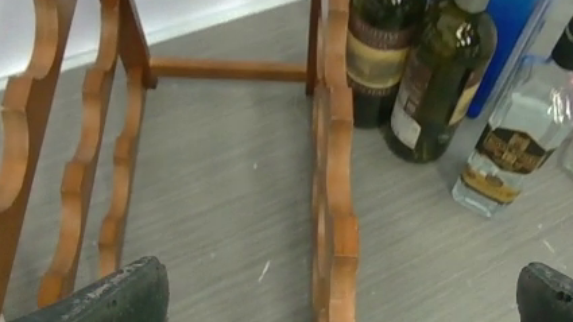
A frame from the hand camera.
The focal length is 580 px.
Is the labelled bottle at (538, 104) positioned to the left of the end effector?
A) No B) Yes
=> A)
If the gripper were moved 20 centimetres forward, would its fingertips stop short of the labelled bottle?
A) Yes B) No
=> A)
